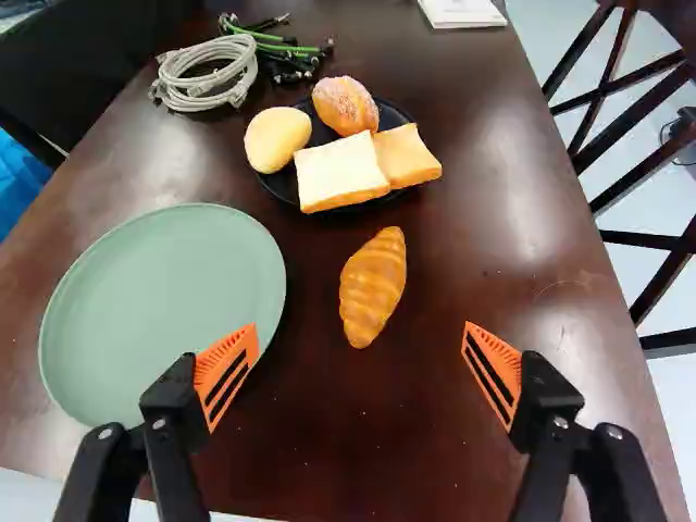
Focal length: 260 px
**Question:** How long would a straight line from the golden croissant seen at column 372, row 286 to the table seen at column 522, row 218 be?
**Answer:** The golden croissant seen at column 372, row 286 and the table seen at column 522, row 218 are 23.9 cm apart.

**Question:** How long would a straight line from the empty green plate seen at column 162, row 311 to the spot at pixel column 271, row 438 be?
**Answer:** The empty green plate seen at column 162, row 311 and the spot at pixel column 271, row 438 are 18.1 cm apart.

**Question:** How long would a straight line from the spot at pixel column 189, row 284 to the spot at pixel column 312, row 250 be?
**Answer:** The spot at pixel column 189, row 284 and the spot at pixel column 312, row 250 are 14.6 cm apart.

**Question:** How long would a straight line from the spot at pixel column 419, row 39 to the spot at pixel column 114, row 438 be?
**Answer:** The spot at pixel column 419, row 39 and the spot at pixel column 114, row 438 are 77.6 cm apart.

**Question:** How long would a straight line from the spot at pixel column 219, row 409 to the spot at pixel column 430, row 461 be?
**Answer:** The spot at pixel column 219, row 409 and the spot at pixel column 430, row 461 are 18.9 cm apart.

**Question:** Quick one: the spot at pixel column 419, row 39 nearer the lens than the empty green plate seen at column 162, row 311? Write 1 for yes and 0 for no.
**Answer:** 0

